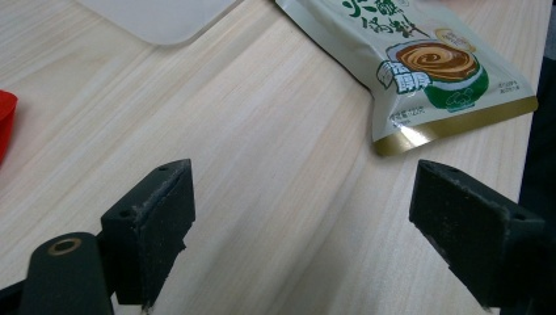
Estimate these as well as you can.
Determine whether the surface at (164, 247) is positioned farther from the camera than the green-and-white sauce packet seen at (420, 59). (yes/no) No
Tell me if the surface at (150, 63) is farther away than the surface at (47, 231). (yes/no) Yes
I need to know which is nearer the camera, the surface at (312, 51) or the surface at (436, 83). surface at (436, 83)
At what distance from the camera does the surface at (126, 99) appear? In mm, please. 156
